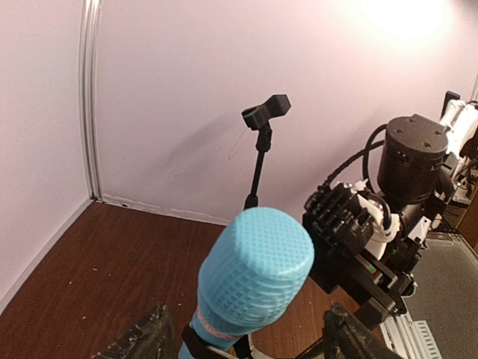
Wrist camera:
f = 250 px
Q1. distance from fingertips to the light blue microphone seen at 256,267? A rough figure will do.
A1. About 1 in.

